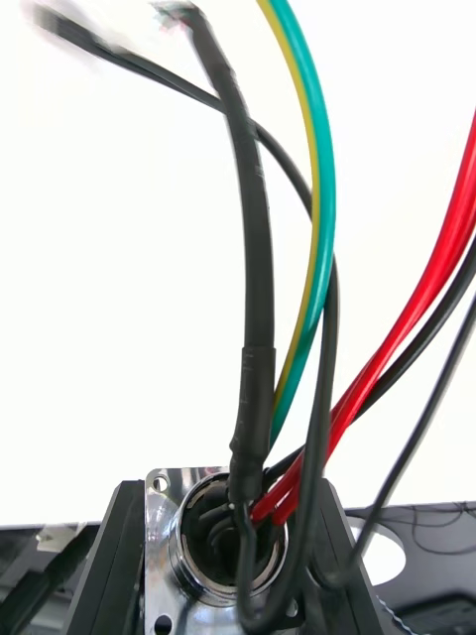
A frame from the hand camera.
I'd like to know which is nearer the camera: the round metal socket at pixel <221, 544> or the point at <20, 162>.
The round metal socket at pixel <221, 544> is nearer the lens.
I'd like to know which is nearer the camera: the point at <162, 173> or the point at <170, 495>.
The point at <170, 495> is nearer the lens.
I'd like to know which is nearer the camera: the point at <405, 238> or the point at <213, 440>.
The point at <405, 238> is nearer the lens.
